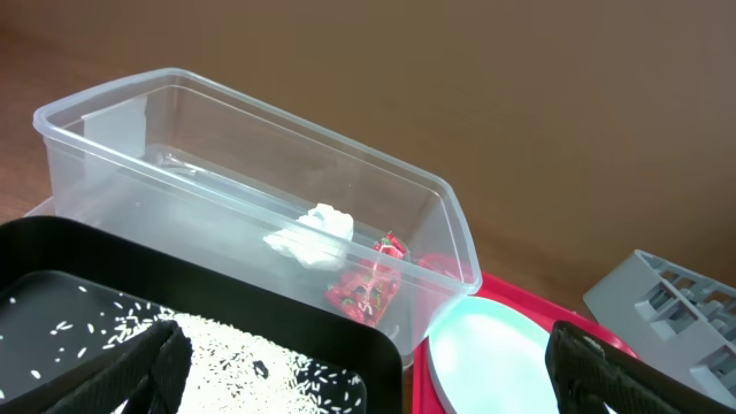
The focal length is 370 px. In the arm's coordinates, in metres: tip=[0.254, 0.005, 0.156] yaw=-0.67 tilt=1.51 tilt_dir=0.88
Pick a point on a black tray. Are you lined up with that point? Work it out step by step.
Black tray: pixel (62, 257)
Spot straight below the gripper: below the picture
Offset right in the picture ~ -0.161 m
Offset up in the picture ~ 0.136 m
Picture right, in the arm's axes = (cos(yaw), sin(yaw)) = (cos(-0.67), sin(-0.67)) = (0.784, -0.621)
Picture up, in the arm's axes = (-sin(yaw), cos(yaw)) = (0.621, 0.784)
Move = offset right * picture right + offset up * picture up = -0.161 * (0.784, -0.621) + 0.136 * (0.621, 0.784) = (-0.042, 0.207) m
Target = tip + move = (0.254, 0.005) + (-0.042, 0.207) = (0.212, 0.212) m
Length of the move = sqrt((-0.042)**2 + 0.207**2) = 0.211 m
Lined up (within 0.02 m)? 0.211 >= 0.02, so no
